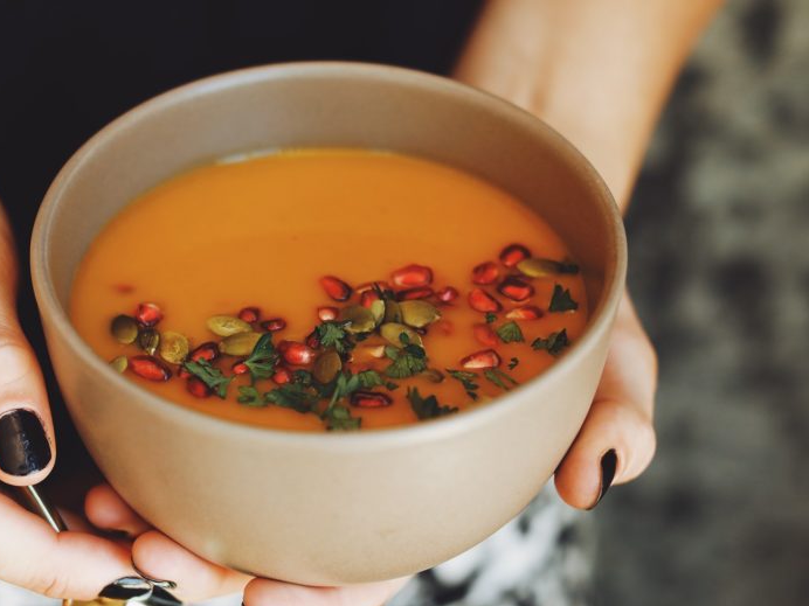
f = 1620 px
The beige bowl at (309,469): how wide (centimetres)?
I'd estimate 12.6 centimeters.

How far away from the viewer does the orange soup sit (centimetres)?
It's roughly 40.1 centimeters from the lens.

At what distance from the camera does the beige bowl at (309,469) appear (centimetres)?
33.5 centimeters or so.

